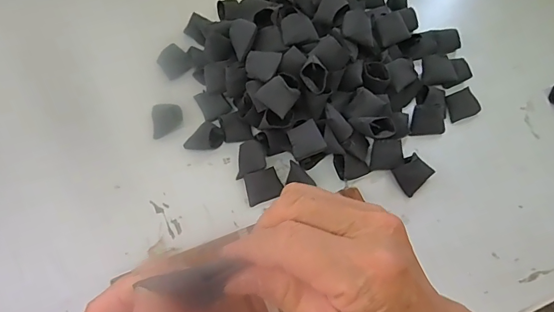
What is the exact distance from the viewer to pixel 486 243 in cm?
43.6

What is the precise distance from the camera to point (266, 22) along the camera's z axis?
1.587 ft

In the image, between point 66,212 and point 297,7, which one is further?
point 297,7

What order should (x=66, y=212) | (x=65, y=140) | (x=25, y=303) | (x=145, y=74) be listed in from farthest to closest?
(x=145, y=74), (x=65, y=140), (x=66, y=212), (x=25, y=303)

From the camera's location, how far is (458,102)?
50.8 cm

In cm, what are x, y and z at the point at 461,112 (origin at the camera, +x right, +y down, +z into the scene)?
(23.0, -5.5, 50.5)

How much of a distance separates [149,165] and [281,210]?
322mm

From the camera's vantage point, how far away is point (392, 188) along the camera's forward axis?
0.453m

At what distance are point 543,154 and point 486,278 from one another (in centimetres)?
18.2

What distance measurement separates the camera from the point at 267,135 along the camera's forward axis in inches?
18.03

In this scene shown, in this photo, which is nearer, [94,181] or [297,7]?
[94,181]

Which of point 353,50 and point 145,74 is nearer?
point 353,50

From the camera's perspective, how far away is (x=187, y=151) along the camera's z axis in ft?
1.541

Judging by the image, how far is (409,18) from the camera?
22.42 inches

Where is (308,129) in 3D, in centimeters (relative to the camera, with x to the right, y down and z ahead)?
(3.4, -2.9, 43.6)

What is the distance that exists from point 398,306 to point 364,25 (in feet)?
1.251

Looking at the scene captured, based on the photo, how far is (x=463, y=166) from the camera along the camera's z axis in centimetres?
47.6

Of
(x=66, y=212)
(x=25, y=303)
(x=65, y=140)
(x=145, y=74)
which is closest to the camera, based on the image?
(x=25, y=303)

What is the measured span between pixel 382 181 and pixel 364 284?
0.319 meters

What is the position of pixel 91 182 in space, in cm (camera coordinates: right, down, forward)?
(-20.8, 3.0, 44.4)

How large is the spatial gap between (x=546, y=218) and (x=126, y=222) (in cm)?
46.3

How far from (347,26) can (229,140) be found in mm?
189

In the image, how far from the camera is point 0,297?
0.390 m
